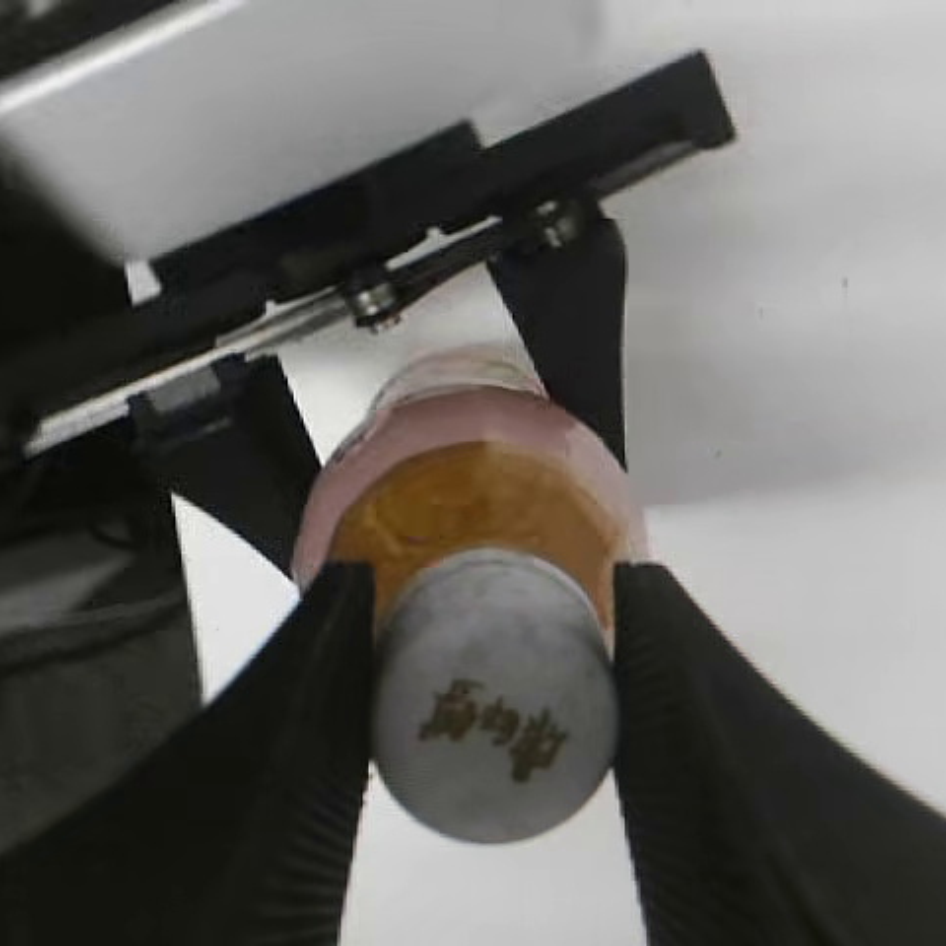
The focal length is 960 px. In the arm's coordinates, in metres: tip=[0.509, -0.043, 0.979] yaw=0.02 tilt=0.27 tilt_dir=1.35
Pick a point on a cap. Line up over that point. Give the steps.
Cap: pixel (493, 690)
Going straight down, the gripper lands at: (497, 639)
Gap right in the picture: about -0.002 m
Gap up in the picture: about 0.001 m
Picture right, in the arm's axes = (cos(yaw), sin(yaw)) = (cos(0.02), sin(0.02)) = (1.000, 0.020)
Picture up, in the arm's axes = (-sin(yaw), cos(yaw)) = (-0.020, 1.000)
Move = gap right * picture right + gap up * picture up = -0.002 * (1.000, 0.020) + 0.001 * (-0.020, 1.000) = (-0.002, 0.001) m
New position = tip + move = (0.509, -0.043) + (-0.002, 0.001) = (0.507, -0.042) m
Distance to move = sqrt((-0.002)^2 + 0.001^2) = 0.002 m
Lined up before the move (within 0.02 m)? 0.002 < 0.02, so yes
